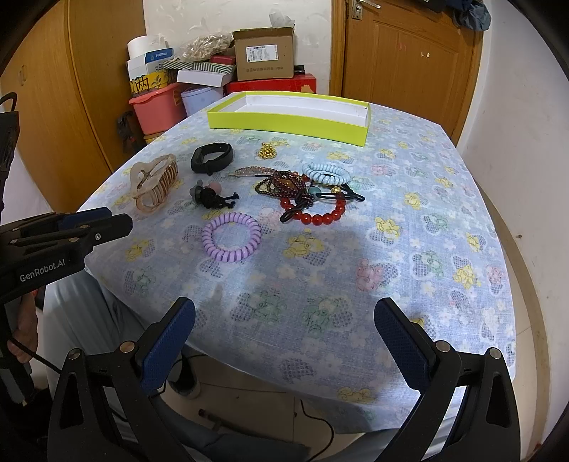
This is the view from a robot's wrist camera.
Measured from the camera, the closer of the surface at (335,202) and the surface at (370,132) is the surface at (335,202).
The camera's distance to the surface at (430,188) comes out to 0.23 meters.
The z-distance from the camera to the surface at (209,397) is 0.48 meters.
Measured point to point, the surface at (335,202) and the surface at (318,281) are 0.09 meters apart.
Between the surface at (334,345) and the surface at (261,395), the more distant from the lens is the surface at (261,395).
